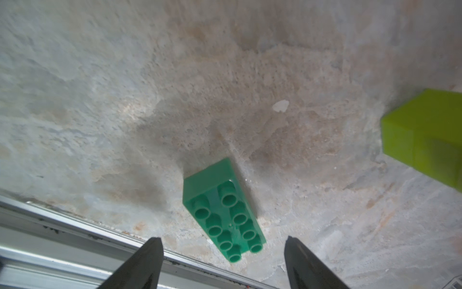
(1) What is the distance that the fingertips are from the lime-green brick at pixel (416, 135)?
Solution: Approximately 119mm.
